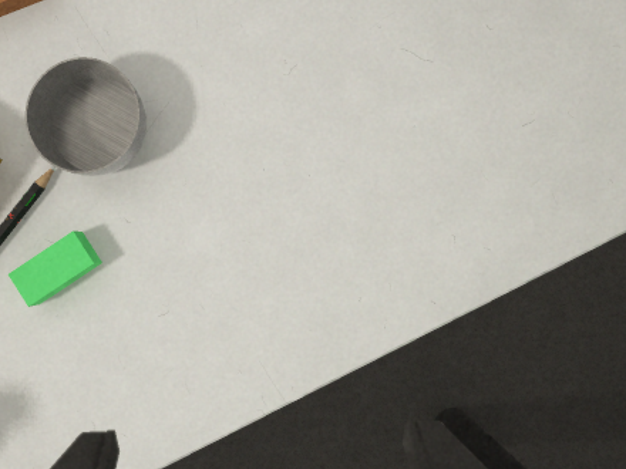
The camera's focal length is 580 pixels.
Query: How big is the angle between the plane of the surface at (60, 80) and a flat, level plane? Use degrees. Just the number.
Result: 84
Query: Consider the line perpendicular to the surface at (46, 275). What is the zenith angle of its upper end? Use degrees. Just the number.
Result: 0
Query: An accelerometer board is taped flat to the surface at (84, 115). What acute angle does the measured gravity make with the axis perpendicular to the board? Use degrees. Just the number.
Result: 0
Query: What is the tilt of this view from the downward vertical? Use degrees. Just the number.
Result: 3
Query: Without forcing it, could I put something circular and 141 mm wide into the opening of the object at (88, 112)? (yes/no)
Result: No
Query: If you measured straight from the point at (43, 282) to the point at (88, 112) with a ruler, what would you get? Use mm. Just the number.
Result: 128
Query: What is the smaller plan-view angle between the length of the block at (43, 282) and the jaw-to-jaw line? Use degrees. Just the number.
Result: 31
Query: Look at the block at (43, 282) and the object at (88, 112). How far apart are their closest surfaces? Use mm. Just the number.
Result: 40
